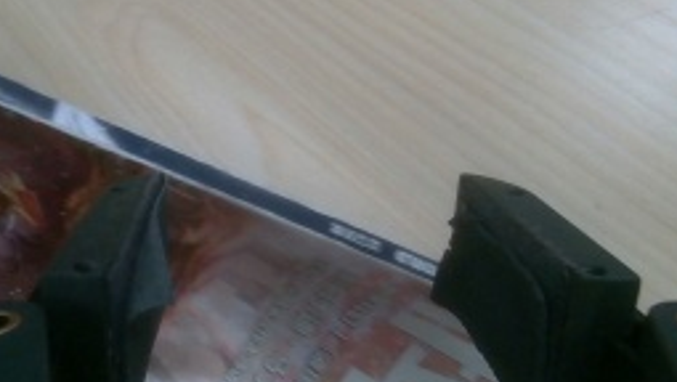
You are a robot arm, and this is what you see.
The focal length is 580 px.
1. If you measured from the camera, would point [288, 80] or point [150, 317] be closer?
Point [150, 317]
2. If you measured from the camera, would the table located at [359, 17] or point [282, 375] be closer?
Point [282, 375]
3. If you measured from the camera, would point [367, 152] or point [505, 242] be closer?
Point [505, 242]
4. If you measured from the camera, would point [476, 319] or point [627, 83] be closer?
Point [476, 319]
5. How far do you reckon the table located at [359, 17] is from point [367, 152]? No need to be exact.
69 mm
